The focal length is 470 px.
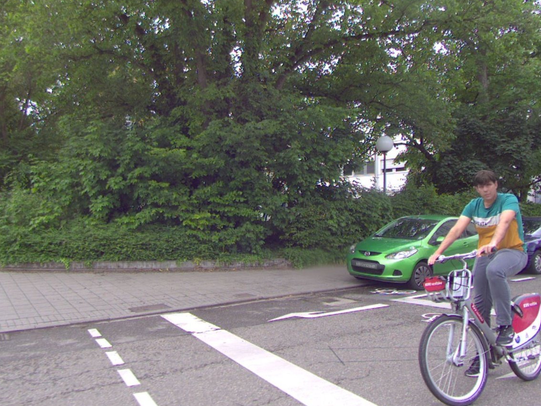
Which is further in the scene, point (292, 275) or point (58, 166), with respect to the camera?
point (58, 166)

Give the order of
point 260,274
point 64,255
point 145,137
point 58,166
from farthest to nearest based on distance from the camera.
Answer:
point 145,137
point 58,166
point 64,255
point 260,274

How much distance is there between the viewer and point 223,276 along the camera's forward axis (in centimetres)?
973

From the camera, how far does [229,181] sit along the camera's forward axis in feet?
41.6

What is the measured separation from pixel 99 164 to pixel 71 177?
5.47ft

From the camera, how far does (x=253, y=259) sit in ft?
40.2

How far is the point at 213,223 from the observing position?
12.7 meters

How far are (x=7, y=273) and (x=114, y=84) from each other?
284 inches

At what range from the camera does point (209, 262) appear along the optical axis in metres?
11.5

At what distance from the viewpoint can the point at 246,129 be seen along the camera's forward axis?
1135cm

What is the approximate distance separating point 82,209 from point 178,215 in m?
2.48

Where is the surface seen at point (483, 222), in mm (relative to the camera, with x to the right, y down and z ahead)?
(1806, 161, 4348)

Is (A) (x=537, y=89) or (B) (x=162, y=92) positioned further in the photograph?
(A) (x=537, y=89)

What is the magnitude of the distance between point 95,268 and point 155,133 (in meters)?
5.08

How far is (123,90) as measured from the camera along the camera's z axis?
17229 millimetres

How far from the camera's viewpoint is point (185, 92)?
1273 centimetres

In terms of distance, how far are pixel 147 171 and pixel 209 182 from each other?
177cm

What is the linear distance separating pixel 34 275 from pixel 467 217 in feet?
26.3

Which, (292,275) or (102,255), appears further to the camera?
(102,255)

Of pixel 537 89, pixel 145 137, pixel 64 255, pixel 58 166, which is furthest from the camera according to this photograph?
pixel 537 89

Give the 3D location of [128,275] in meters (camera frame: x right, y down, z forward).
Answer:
(-2.96, 1.46, 9.50)

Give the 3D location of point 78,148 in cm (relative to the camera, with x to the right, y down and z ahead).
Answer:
(-550, -152, 1283)

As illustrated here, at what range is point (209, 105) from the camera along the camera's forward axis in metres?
12.9
